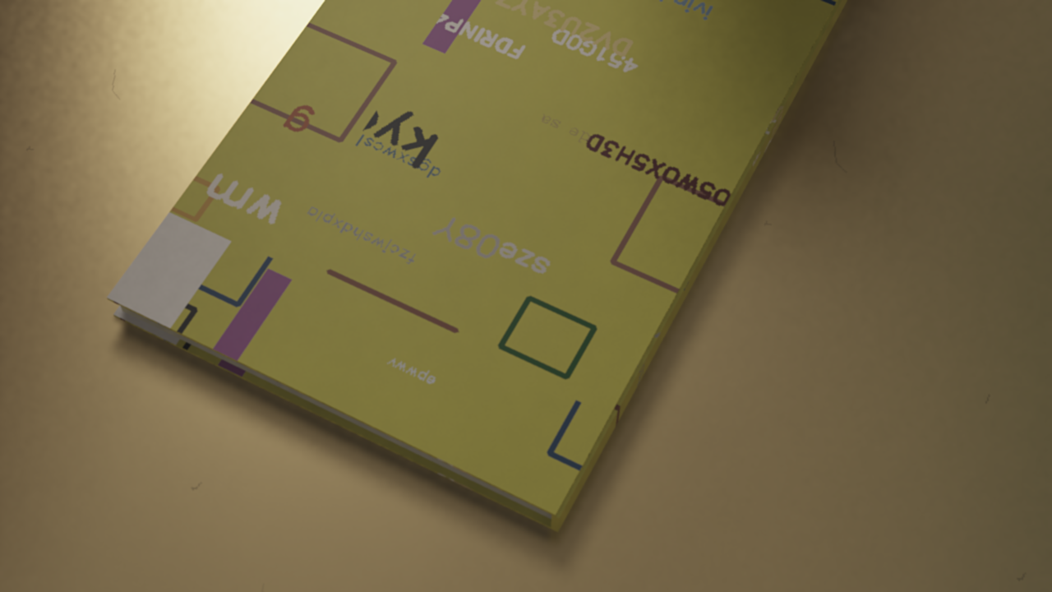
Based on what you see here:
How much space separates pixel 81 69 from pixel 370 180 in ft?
0.317

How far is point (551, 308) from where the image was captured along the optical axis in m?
0.460

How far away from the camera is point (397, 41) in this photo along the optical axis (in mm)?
503

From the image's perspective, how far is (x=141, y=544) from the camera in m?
0.437

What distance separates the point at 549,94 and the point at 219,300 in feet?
0.358

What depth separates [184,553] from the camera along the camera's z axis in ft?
1.432

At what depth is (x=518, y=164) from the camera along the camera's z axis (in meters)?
0.482

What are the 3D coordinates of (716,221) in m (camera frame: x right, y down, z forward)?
(0.051, -0.020, 0.474)

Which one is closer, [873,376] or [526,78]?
[873,376]

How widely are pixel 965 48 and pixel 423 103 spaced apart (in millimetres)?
160

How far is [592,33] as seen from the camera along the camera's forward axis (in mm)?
505

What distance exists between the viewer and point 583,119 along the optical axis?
0.490m

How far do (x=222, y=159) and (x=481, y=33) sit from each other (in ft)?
0.271

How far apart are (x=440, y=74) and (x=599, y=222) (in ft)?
0.214

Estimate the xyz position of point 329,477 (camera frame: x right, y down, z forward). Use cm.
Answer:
(-5.0, 4.6, 44.7)

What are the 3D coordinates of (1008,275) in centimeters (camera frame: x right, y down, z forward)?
(13.1, -0.5, 47.9)

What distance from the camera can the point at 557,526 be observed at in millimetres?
437

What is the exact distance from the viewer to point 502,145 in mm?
485

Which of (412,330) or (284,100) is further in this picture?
(284,100)

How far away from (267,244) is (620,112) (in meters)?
0.104
